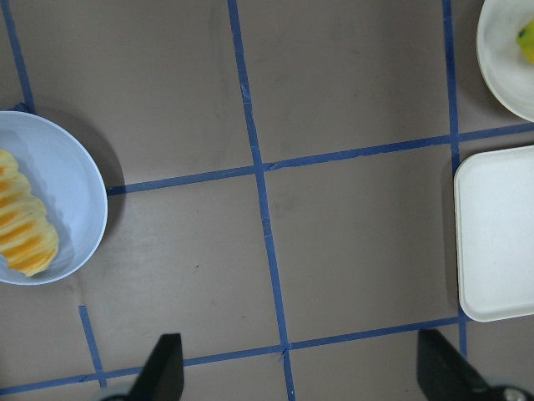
> alignment move for the plate located at column 70, row 193, in centimeters? If it isn't there, say "absent".
Left 24.8 centimetres, then up 3.3 centimetres.
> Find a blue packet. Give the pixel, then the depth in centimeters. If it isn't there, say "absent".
absent
